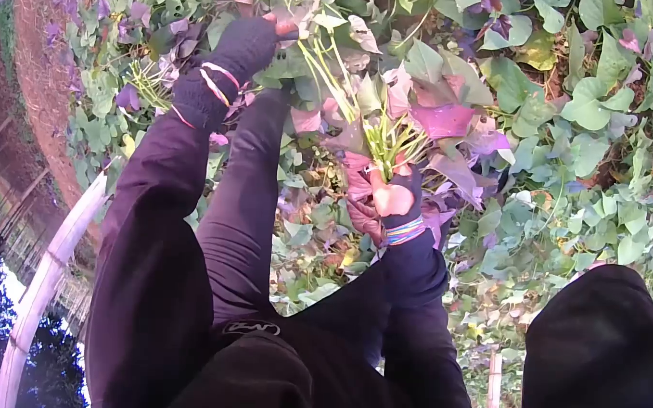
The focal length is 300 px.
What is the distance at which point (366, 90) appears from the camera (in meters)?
0.44

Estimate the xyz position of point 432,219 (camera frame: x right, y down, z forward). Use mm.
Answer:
(170, 27, 460)

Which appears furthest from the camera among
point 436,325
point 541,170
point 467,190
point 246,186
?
point 541,170

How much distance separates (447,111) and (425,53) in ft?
0.36

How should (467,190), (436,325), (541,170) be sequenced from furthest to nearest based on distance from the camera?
(541,170), (467,190), (436,325)

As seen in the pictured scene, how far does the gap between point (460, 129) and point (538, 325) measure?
0.795ft

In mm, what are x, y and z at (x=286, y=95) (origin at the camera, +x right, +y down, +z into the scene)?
(-105, -264, 693)

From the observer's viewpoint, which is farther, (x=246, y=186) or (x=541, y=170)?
(x=541, y=170)

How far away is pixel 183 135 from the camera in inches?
11.39

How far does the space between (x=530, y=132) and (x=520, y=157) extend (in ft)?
0.25

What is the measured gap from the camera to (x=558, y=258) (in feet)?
3.25

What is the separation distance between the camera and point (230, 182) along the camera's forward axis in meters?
0.49

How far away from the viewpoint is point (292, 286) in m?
1.50

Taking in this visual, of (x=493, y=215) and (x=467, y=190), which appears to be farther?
(x=493, y=215)

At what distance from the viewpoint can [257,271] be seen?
0.48 meters

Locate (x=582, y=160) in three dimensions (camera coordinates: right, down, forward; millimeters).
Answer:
(606, -94, 506)

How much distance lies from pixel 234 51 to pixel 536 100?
0.60 metres

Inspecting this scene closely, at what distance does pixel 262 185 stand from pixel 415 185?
10.53 inches

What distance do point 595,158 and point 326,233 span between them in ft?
3.01

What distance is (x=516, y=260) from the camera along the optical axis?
890 mm

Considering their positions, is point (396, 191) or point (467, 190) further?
point (467, 190)

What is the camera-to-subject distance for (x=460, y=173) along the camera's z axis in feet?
1.35

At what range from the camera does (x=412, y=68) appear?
34.5cm
